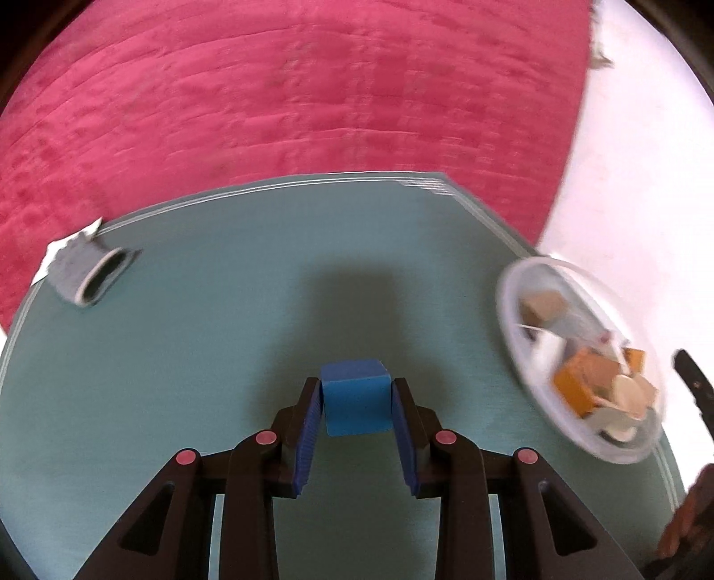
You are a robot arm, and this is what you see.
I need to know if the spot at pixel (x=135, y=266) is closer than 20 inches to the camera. Yep
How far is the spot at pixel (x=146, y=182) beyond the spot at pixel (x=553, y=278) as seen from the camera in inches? 2.1
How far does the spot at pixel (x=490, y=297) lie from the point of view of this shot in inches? 9.3
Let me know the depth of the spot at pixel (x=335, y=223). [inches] 11.8
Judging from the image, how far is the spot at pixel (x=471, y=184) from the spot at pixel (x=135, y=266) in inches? 25.0
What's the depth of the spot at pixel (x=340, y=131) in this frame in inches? 15.2
